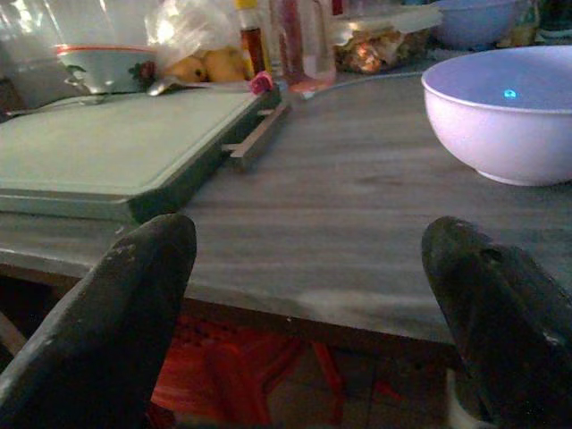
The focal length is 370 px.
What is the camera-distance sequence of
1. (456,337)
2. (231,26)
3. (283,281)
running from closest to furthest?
(456,337), (283,281), (231,26)

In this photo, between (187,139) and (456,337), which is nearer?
(456,337)

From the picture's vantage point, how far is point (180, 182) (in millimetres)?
260

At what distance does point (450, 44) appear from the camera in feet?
1.697

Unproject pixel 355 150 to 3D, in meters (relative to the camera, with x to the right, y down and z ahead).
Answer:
(0.055, -0.051, 0.293)

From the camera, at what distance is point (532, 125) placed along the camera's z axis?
17.1cm

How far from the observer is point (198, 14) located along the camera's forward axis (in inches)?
18.05

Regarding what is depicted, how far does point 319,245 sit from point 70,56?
1.550 feet

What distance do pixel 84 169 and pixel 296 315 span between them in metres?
0.220

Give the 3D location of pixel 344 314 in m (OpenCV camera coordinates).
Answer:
(0.026, 0.046, 0.167)

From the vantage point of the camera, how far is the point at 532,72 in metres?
0.253

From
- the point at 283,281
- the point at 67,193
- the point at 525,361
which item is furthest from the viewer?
the point at 67,193

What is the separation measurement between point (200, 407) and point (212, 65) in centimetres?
46.0

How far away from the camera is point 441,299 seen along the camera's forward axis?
0.091 meters

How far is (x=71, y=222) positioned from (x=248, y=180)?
0.429ft

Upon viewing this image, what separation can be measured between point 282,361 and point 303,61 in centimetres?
40.0

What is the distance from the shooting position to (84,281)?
64 millimetres

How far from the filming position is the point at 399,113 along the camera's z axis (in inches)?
13.59

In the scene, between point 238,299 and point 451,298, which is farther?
point 238,299

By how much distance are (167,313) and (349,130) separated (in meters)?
0.281

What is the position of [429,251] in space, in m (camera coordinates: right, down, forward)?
(0.038, 0.010, 0.096)

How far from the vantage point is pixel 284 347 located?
0.487 metres

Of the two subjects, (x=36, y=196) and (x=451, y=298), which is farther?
(x=36, y=196)
